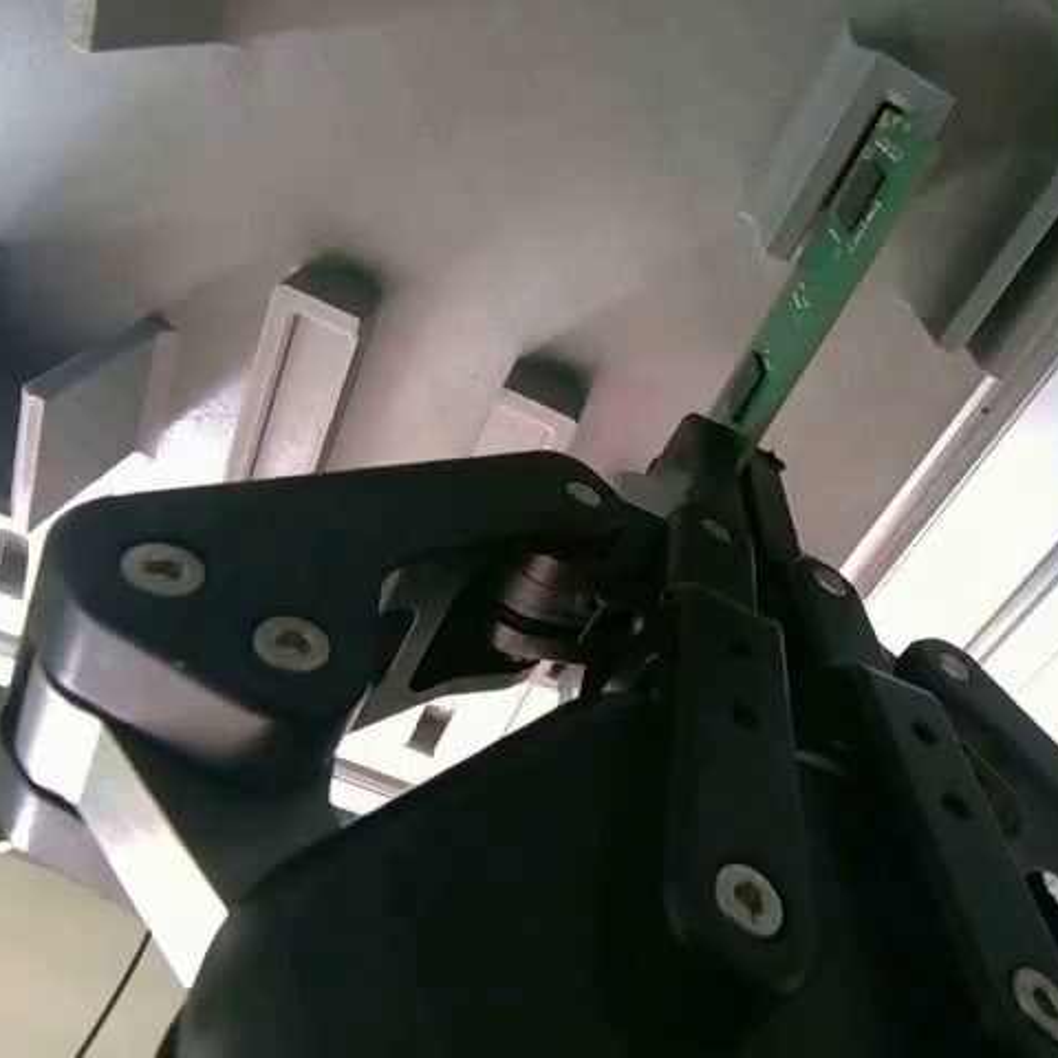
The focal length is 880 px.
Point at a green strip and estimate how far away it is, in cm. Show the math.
Position in the image: (856, 221)
Endpoints: (734, 424), (911, 129)
Span in pixels = sqrt((911 - 734)^2 + (424 - 129)^2) = 344 px
True span: about 5.8 cm
Distance = focal length * true span / span in pixels = 880 * 5.8 / 344 = 14.8 cm
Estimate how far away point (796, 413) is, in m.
0.189
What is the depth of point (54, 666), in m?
0.070
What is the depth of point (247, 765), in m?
0.070
